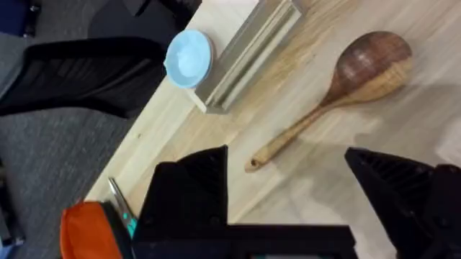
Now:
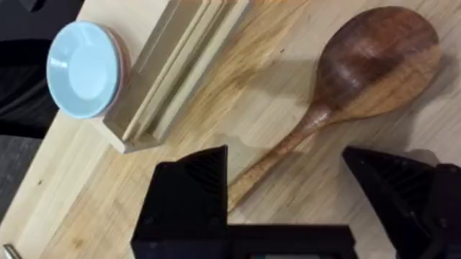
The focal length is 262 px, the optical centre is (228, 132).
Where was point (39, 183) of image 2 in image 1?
[139, 136]
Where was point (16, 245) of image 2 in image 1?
[116, 180]
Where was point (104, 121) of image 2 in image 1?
[195, 91]
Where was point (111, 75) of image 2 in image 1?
[205, 63]
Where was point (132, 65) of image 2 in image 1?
[217, 58]
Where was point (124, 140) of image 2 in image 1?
[206, 104]
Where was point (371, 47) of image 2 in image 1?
[371, 56]
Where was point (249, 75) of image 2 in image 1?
[291, 70]
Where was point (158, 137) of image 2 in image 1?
[225, 107]
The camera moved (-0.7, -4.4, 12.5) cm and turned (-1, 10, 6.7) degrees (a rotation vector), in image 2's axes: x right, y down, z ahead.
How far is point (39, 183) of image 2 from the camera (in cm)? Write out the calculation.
Match in image 1: (139, 136)
Lens distortion: small
With the camera's turn undone = (139, 136) rotated by (1, -10, -6.7) degrees = (85, 146)
Disparity in x = 85 − 39 = 46 px
Pixels from centre = 85 − 228 = -143 px
Depth = (focal length × move right − pixels from centre × move ahead) / disparity = (262 × (-0.7) − (-143) × 12.5) / 46 = (-183.4 − (-1787.5)) / 46 = 1604.1 / 46 = 34.9 cm
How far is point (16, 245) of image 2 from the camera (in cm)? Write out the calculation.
Match in image 1: (116, 180)
Lens distortion: small
With the camera's turn undone = (116, 180) rotated by (1, -10, -6.7) degrees = (65, 196)
Disparity in x = 65 − 16 = 49 px
Pixels from centre = 65 − 228 = -163 px
Depth = (focal length × move right − pixels from centre × move ahead) / disparity = (262 × (-0.7) − (-163) × 12.5) / 49 = (-183.4 − (-2037.5)) / 49 = 1854.1 / 49 = 37.8 cm
